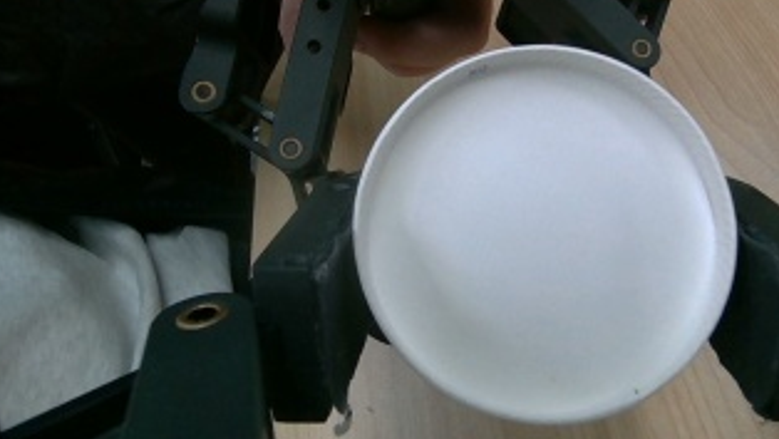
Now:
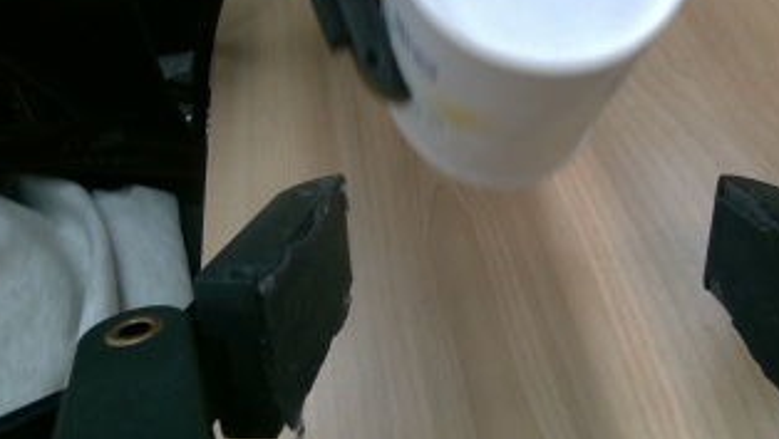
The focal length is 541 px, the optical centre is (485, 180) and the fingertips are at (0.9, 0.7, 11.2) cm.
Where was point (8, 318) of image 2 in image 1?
[62, 373]
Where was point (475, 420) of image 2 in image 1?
out of view
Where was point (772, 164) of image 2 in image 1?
out of view
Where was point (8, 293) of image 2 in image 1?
[62, 347]
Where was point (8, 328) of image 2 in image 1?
[61, 384]
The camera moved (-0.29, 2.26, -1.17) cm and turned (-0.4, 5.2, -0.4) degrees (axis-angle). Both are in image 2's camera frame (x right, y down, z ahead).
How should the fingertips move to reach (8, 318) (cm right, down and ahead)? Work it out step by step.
In image 1: (62, 373)
Lens distortion: small
With the camera's turn undone = (62, 373) rotated by (0.4, -5.2, 0.4) degrees = (-24, 381)
Parallax in y = 381 - 318 = 63 px
Pixels from centre = 381 - 180 = 201 px
Depth = (focal length * move down - pixels from centre * move ahead) / parallax = (541 * 2.26 - 201 * (-1.17)) / 63 = (1222.66 - (-235.17)) / 63 = 1457.83 / 63 = 23.1 cm
Right of the camera ≈ -20.5 cm
Down from the camera ≈ 6.0 cm
Offset = (right, down, depth) - fingertips = (-20.5, 6.0, 23.1) - (0.9, 0.7, 11.2) = (-21.4, 5.3, 11.9) cm
Between the fingers? no
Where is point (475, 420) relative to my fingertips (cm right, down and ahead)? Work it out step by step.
In image 1: out of view, so can't triangulate
Depth by eye ≈ 19.8 cm
Right of the camera = (x - centre x) * depth / focal length = (475 - 485) * 19.8 / 541 = -0.4 cm
Down from the camera = (y - centre y) * depth / focal length = (420 - 180) * 19.8 / 541 = 8.8 cm
Offset = (right, down, depth) - fingertips = (-0.4, 8.8, 19.8) - (0.9, 0.7, 11.2) = (-1.3, 8.1, 8.6) cm
Between the fingers? no
